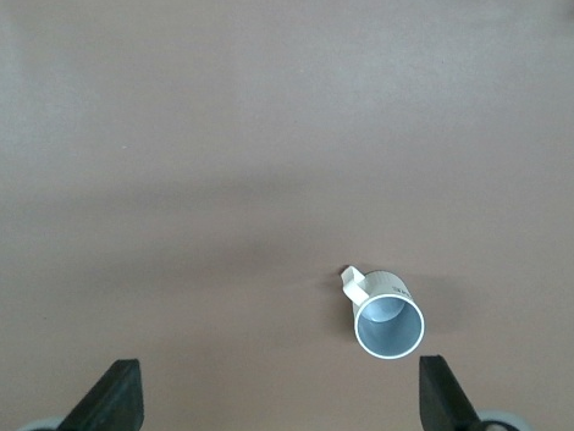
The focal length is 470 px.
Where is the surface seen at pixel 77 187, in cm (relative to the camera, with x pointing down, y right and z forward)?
(-3.9, -28.4, 65.6)

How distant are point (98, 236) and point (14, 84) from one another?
227 mm

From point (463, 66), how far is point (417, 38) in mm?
70

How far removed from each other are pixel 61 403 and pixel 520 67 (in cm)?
80.1

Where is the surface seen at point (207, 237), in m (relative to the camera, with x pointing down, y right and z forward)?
(0.029, -0.109, 0.657)

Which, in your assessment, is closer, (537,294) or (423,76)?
(423,76)

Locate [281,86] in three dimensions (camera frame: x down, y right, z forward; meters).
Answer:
(-0.168, -0.007, 0.605)

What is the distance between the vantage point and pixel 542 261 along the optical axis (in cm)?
62.9

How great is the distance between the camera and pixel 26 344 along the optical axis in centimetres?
71.4

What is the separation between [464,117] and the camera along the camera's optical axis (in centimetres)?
59.5

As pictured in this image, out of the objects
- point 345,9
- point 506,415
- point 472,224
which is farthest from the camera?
point 506,415

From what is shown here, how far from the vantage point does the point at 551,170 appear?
0.601 m

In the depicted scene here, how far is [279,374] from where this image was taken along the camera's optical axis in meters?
0.695

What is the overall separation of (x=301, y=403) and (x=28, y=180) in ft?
1.625

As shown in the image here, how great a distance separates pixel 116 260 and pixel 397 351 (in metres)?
0.398

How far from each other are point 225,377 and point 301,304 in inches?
6.26

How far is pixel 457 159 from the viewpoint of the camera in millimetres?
608

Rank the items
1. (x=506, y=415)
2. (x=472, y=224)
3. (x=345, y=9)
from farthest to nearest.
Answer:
1. (x=506, y=415)
2. (x=472, y=224)
3. (x=345, y=9)

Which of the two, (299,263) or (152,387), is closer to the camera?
(299,263)

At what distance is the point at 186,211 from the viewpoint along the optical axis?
2.138 ft

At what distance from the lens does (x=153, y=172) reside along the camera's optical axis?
644 millimetres

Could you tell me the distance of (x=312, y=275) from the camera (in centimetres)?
65.8

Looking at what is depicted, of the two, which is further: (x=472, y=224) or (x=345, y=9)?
(x=472, y=224)
